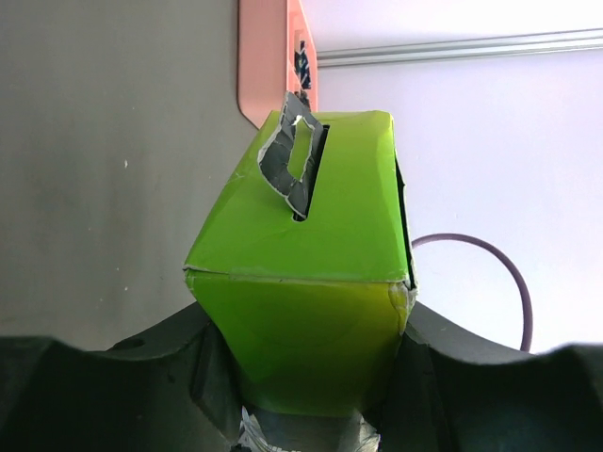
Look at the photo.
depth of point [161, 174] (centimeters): 36.9
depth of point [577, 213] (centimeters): 75.9
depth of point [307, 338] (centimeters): 8.1
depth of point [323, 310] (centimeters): 7.6
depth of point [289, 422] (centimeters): 10.4
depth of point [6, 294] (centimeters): 21.0
